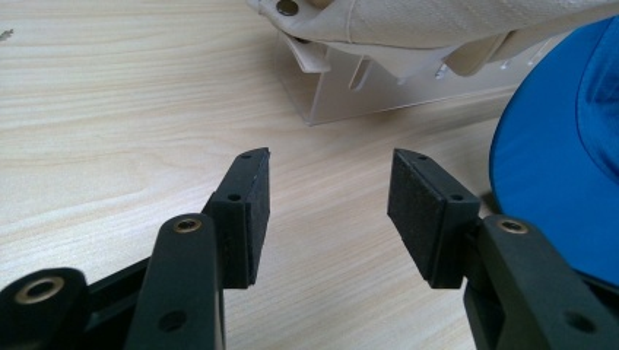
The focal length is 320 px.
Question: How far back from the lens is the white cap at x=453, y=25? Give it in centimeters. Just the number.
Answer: 11.0

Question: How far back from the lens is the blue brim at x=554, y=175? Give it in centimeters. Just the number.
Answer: 19.4

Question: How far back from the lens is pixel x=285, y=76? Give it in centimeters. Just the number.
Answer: 24.6

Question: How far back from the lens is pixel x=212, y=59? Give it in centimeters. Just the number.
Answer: 24.4

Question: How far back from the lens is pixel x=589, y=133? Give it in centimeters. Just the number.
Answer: 18.9

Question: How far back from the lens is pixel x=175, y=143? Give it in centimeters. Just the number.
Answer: 19.0

